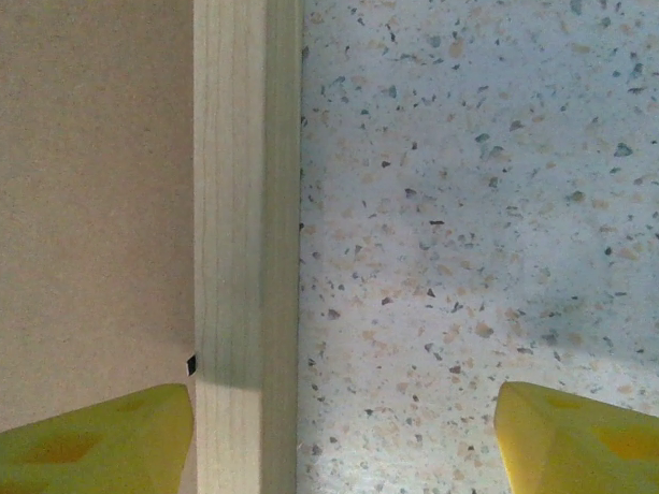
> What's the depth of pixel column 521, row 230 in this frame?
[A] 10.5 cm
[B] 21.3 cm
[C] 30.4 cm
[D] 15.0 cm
[A] 10.5 cm
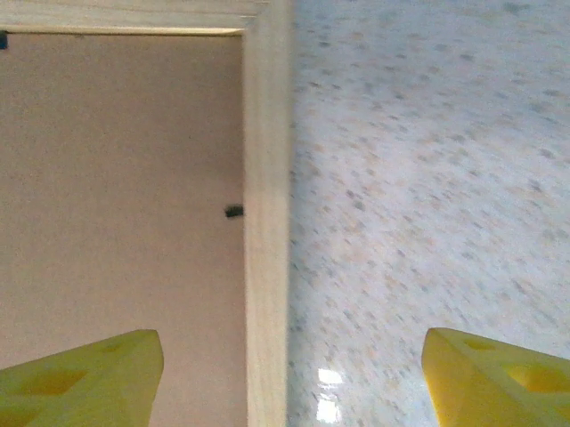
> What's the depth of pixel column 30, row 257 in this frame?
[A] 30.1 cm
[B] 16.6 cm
[B] 16.6 cm
